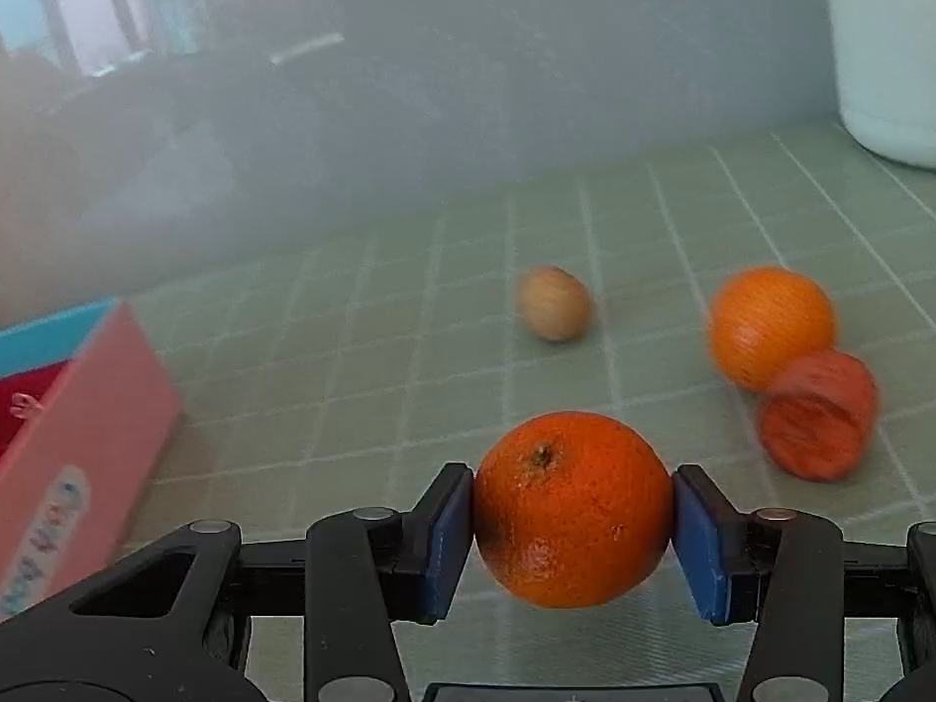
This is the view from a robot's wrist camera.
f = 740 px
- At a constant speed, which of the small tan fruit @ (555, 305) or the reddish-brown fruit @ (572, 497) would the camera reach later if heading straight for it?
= the small tan fruit
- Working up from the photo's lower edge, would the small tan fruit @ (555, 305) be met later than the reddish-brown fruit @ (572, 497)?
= yes
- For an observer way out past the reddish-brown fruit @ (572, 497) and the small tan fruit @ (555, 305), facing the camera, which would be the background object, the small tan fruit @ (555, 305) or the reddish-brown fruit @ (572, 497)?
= the reddish-brown fruit
